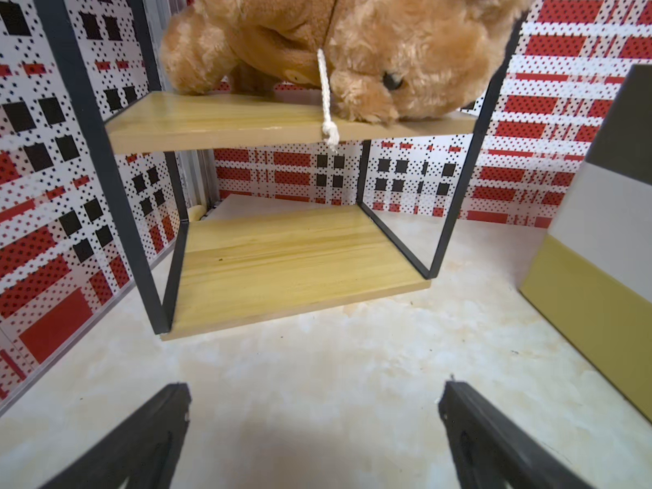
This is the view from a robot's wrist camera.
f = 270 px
(1) Find the distance between the surface at <496, 185> and the camera.
[A] 69cm
[B] 49cm
Solution: [B]
(2) Distance from camera to the surface at <34, 190>: does it exceed 20cm?
[A] Yes
[B] No
Solution: [A]
(3) Which lies at the greater depth: the surface at <340, 375> or the surface at <313, 181>?
[A] the surface at <313, 181>
[B] the surface at <340, 375>
Solution: [A]
(4) From where this photo was taken, how far away is the surface at <14, 301>?
[A] 44cm
[B] 78cm
[C] 24cm
Solution: [C]
(5) Measure how far the surface at <34, 190> and the surface at <14, 301> are from each other.
[A] 4cm
[B] 10cm
[C] 6cm
Solution: [B]
(6) Please report the distance between the lens and the surface at <23, 214>.
[A] 67cm
[B] 40cm
[C] 24cm
Solution: [C]
(7) Now find how far the surface at <340, 375> is from the surface at <313, 181>.
[A] 24cm
[B] 50cm
[C] 17cm
[D] 35cm
Solution: [D]
